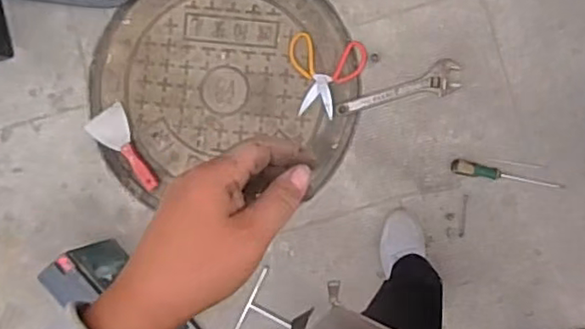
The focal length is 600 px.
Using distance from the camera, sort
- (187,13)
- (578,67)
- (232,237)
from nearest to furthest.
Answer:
(232,237) < (578,67) < (187,13)

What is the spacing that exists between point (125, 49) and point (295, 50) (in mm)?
363

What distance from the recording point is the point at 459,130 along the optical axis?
1.231 metres

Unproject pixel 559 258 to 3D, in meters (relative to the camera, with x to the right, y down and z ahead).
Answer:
(0.571, 0.205, 1.198)

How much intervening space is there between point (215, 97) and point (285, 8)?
0.243 m

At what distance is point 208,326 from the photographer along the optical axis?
1.349m

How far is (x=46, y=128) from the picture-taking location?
1415mm

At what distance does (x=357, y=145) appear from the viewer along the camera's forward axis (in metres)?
1.282

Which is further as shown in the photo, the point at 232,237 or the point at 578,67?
the point at 578,67

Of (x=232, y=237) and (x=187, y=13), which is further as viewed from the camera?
(x=187, y=13)

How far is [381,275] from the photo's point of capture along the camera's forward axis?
1.268 metres

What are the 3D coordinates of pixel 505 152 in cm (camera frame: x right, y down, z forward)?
(45.3, -2.5, 120.8)

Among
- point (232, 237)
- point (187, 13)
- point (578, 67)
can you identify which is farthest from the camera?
point (187, 13)

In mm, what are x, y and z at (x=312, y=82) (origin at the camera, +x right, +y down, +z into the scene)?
(50, -176, 1294)

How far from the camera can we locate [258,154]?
14.91 inches

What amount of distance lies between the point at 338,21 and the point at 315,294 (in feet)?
1.913

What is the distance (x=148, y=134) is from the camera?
54.20 inches

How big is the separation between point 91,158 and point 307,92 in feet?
1.561

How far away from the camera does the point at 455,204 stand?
1241 millimetres

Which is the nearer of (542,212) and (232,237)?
(232,237)

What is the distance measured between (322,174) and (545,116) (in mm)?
494

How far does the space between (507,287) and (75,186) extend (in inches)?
36.89

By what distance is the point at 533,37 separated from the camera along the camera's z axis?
1185mm
